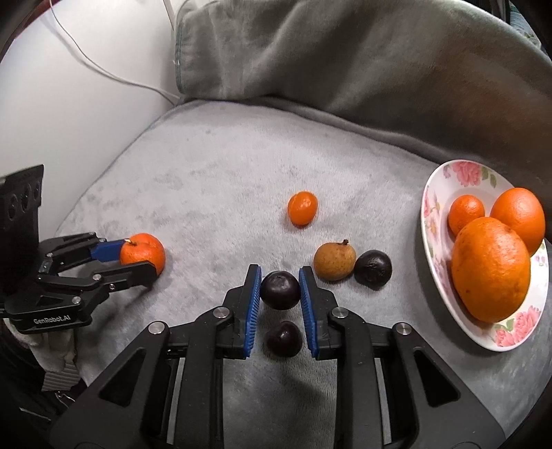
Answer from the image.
### Depth reading at the flowered plate @ x=435, y=221?
5.1 in.

### Please give distance of the flowered plate @ x=435, y=221 from the dark plum @ x=279, y=289.
4.9 in.

### Checking: how far is the point at x=422, y=110 from the point at x=246, y=79?
9.3 in.

### Need to know the nearer one: the dark plum @ x=279, y=289 or the point at x=368, y=180.
The dark plum @ x=279, y=289.

### Work out how far the point at x=246, y=79 is from the camera's viewpoint.
10.2 in.

### Quick sanity check: the point at x=422, y=110 more than 10 in out from the camera?
Nope.

